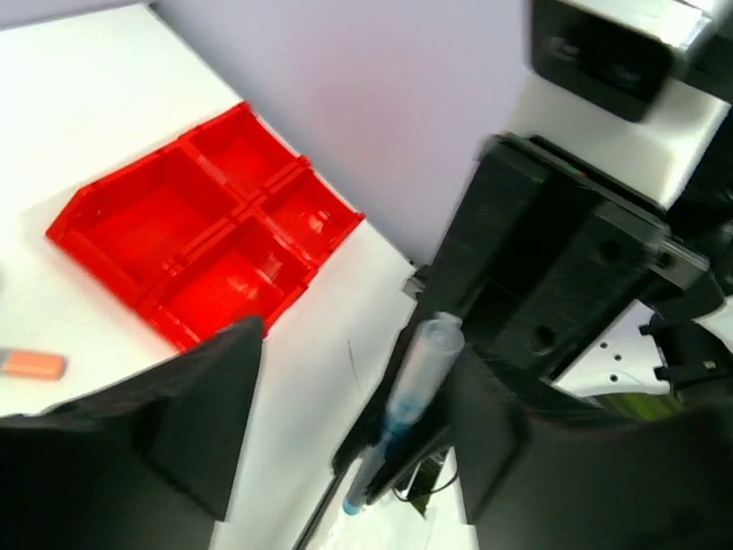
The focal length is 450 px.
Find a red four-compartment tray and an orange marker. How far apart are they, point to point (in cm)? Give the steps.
Red four-compartment tray: pixel (212, 232), depth ≈ 52.0 cm
Orange marker: pixel (24, 363), depth ≈ 41.9 cm
Offset across the image ≈ 19.7 cm
Depth offset = 52.0 - 41.9 = 10.1 cm
Distance = sqrt(offset across the image^2 + depth offset^2) = sqrt(19.7^2 + 10.1^2) = 22.1 cm
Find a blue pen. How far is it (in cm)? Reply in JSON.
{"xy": [436, 346], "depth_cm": 12.4}
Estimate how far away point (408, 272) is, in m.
0.79
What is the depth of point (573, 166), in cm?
14.7
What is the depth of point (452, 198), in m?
0.75
